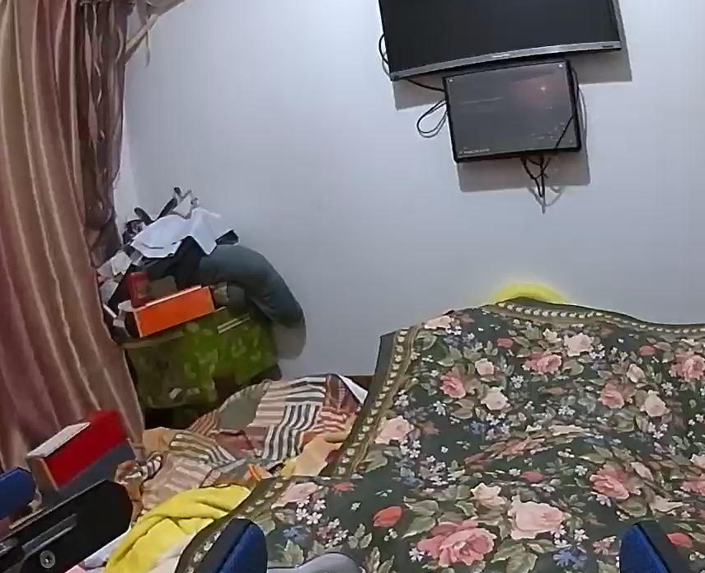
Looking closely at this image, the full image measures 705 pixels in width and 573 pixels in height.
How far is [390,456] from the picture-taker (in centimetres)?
66.7

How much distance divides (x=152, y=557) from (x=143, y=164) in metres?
2.04

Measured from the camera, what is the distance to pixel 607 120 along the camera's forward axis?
1.34 metres

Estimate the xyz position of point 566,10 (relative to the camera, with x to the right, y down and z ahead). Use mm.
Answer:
(575, -859, 1264)

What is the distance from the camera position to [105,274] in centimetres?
195.2

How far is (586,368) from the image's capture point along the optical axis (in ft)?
2.50

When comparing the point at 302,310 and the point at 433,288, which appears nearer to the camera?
the point at 433,288

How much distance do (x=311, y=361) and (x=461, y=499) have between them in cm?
161.9

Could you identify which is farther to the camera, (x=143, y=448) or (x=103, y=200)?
(x=103, y=200)

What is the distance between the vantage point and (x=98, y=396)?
174.9 centimetres

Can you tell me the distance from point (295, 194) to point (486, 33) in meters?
0.88

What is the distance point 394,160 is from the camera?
66.27 inches

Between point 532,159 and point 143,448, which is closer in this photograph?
point 143,448

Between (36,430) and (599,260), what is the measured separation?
2.01 metres

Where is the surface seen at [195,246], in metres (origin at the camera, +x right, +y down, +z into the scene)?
(-0.548, -0.153, 1.723)

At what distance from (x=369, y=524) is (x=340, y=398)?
0.78 metres

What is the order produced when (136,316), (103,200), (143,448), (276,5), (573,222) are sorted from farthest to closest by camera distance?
(103,200) > (276,5) > (136,316) > (573,222) > (143,448)

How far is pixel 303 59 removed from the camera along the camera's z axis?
1757mm

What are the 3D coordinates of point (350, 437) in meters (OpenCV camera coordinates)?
(-0.005, 0.227, 0.752)

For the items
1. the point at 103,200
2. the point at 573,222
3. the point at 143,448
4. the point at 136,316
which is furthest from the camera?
the point at 103,200

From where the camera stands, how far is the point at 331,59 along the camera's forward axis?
1.71 metres

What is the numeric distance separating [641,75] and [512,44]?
0.39m

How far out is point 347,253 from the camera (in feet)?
6.02
